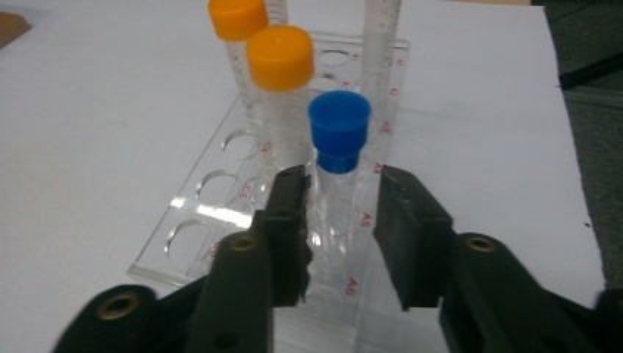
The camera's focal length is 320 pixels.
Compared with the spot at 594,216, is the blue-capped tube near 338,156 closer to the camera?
yep
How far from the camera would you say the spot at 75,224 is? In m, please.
0.205 meters
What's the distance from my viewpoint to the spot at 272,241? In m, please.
0.075 meters
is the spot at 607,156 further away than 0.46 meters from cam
yep
